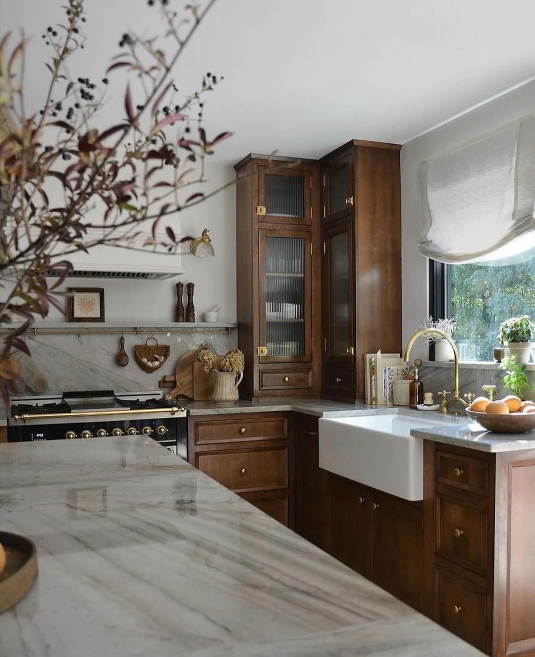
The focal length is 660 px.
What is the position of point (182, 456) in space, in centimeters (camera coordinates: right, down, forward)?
(-51, 76, 395)

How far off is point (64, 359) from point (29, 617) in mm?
3678

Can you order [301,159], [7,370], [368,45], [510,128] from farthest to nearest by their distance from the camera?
[301,159] → [510,128] → [368,45] → [7,370]

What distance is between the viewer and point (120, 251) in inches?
161

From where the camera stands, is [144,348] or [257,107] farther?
[144,348]

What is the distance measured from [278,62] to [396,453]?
6.02ft

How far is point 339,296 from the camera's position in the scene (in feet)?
14.5

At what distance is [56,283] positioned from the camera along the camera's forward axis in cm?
72

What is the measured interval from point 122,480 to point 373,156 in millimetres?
3102

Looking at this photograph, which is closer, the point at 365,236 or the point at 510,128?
the point at 510,128

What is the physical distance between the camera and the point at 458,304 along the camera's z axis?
3.83m

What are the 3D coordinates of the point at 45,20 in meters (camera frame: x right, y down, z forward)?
(-0.86, -1.20, 2.57)

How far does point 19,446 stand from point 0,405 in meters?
2.02

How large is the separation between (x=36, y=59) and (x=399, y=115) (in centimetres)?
194

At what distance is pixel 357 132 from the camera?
4031mm

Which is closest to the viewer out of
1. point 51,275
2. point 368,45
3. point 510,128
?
point 368,45

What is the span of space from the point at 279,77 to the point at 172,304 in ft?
6.47

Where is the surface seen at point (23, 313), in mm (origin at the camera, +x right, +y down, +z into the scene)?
(-260, -16, 703)

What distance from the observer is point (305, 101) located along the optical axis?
3.49 meters

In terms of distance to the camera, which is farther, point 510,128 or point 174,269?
point 174,269

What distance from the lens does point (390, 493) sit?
3.00 m

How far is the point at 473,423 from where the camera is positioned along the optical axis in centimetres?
323

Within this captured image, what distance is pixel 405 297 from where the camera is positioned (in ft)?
14.1
